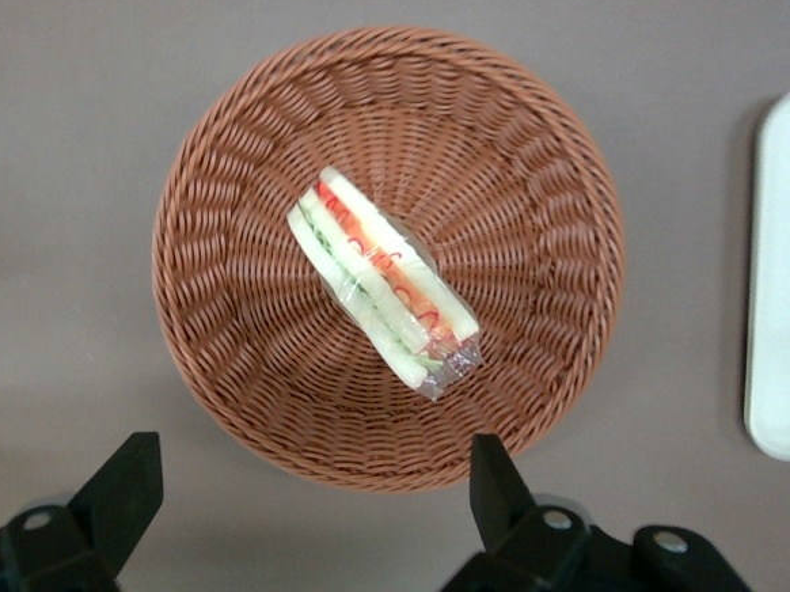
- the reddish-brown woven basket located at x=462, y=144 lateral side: Right
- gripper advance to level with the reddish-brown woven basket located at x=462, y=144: 21 cm
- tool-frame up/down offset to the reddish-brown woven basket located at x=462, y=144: Up 11 cm
